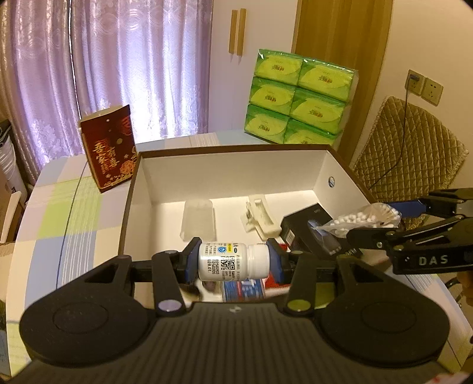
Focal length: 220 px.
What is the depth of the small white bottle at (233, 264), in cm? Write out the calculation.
Real span: about 2.4 cm
Opposite edges: (233, 242), (233, 280)
Span in pixels = 280 - 242 = 38 px
Distance = focal length * real span / span in pixels = 220 * 2.4 / 38 = 13.9 cm
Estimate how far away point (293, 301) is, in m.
0.061
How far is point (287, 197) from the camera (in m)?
0.439
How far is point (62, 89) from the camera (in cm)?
87.8
